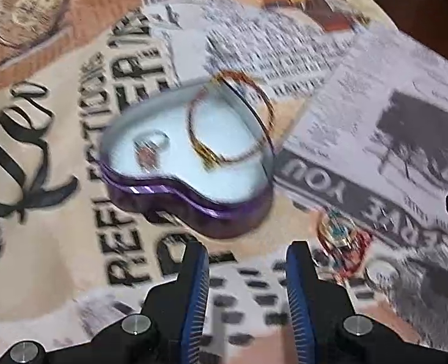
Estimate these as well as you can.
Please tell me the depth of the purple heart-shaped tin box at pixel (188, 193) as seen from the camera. 7.5in.
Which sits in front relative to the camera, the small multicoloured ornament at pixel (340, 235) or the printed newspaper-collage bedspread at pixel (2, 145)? The small multicoloured ornament.
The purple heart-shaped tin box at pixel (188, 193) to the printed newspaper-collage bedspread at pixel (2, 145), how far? 6.7in.
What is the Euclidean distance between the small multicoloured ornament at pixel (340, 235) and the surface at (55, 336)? 6.5in.
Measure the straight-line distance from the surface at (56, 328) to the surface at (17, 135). 6.7in.
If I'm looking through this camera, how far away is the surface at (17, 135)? 10.5in.
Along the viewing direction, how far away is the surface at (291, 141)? 9.9in.
